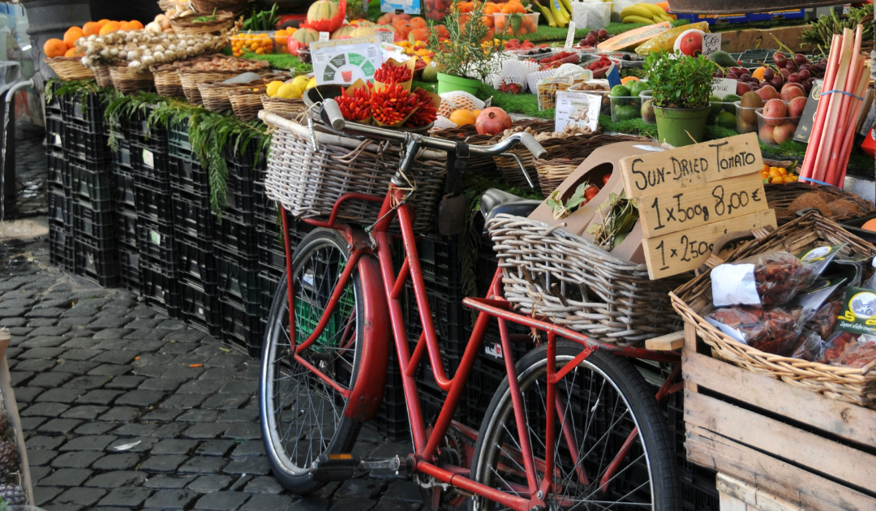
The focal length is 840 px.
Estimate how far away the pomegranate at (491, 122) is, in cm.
388.1
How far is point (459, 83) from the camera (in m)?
4.61
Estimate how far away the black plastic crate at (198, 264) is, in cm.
526.6
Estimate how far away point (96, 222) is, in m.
6.09
